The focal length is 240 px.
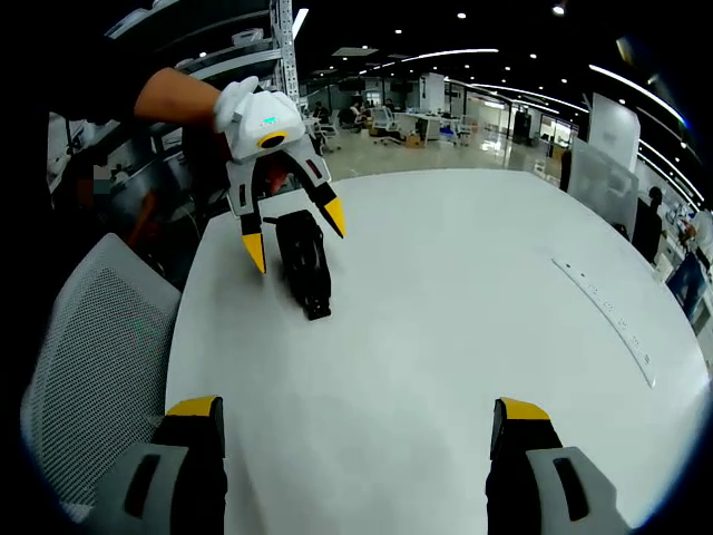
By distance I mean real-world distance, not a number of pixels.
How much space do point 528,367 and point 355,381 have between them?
16.9cm

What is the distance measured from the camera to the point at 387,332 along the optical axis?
8.81 inches

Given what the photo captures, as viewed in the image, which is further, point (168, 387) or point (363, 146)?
point (363, 146)

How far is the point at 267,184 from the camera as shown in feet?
0.793

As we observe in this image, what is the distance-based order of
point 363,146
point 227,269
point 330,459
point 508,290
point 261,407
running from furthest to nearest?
point 363,146 → point 227,269 → point 508,290 → point 261,407 → point 330,459

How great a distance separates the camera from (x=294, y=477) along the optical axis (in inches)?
5.15

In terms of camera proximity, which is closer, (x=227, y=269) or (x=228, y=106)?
(x=228, y=106)

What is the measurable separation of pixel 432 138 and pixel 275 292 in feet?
16.239

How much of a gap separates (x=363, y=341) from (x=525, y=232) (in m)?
0.350

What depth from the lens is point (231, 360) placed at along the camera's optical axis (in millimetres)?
208

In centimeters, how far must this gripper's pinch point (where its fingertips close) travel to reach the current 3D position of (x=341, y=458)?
7.4

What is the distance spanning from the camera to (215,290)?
0.287 m

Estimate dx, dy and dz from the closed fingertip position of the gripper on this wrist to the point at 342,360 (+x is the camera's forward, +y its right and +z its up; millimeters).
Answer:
(81, -18, -7)

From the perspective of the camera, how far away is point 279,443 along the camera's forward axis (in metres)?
0.152

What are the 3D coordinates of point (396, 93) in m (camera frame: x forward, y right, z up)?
(4.392, 0.942, 4.758)

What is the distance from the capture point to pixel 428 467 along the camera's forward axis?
13.1 centimetres

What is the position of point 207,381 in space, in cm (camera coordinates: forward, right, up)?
(19.0, -15.3, -9.9)

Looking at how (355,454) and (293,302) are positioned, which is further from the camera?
(293,302)

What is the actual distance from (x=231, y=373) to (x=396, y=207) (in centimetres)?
36.4

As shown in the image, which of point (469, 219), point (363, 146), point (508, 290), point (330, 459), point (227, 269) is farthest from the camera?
point (363, 146)

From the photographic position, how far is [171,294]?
0.934 ft

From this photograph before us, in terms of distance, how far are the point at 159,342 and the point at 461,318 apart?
1.254ft

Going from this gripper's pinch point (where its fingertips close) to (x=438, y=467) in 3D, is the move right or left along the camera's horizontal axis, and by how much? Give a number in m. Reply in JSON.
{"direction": "right", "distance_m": 0.056}

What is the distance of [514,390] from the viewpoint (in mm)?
163

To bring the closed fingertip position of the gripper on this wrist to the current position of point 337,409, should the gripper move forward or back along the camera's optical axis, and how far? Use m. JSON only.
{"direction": "forward", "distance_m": 0.048}

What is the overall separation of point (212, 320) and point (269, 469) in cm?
18.8

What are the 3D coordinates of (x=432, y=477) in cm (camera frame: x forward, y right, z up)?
(12.5, 5.5, -14.3)
